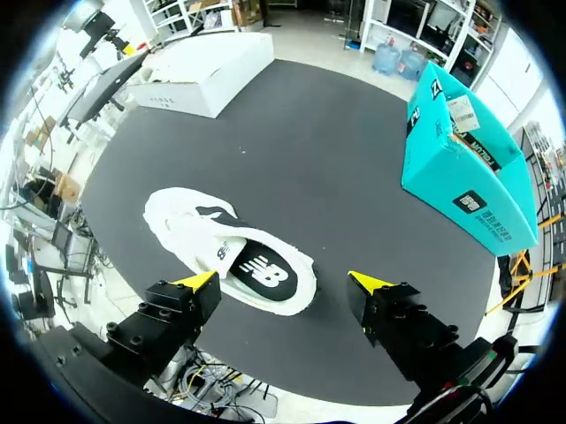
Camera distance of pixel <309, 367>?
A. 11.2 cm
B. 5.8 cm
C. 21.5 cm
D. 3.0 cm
C
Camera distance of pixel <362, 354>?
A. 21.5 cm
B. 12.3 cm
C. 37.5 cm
A
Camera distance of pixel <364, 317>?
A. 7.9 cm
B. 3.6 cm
A
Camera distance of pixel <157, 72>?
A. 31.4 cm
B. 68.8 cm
A
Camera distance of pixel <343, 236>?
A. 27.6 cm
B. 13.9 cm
A
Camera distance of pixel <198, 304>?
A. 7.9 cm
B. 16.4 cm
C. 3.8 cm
A
